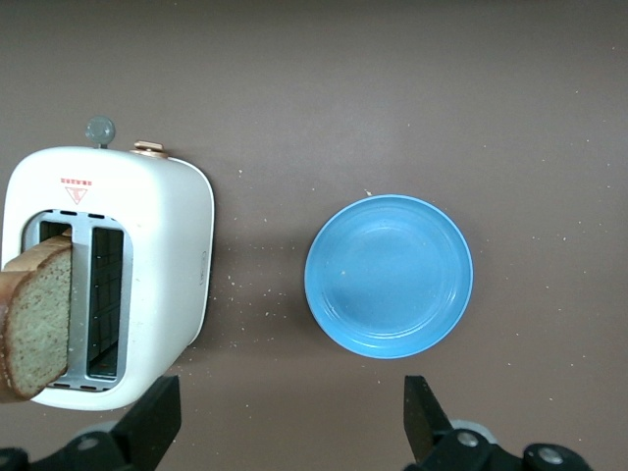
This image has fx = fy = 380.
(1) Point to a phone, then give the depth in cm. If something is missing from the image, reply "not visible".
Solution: not visible
(2) Is it the case that pixel (530, 390) lies farther from the camera than pixel (139, 456)? Yes or no?
Solution: yes
(3) Work out how far pixel (144, 161) is from the camera's viewpoint. Tell me briefly.
Solution: 31.5 centimeters.
(4) For this image, determine the depth of the toaster at (108, 274). Tell me briefly. If something is missing from the image, reply "not visible".
Solution: I'd say 33.2 centimeters.
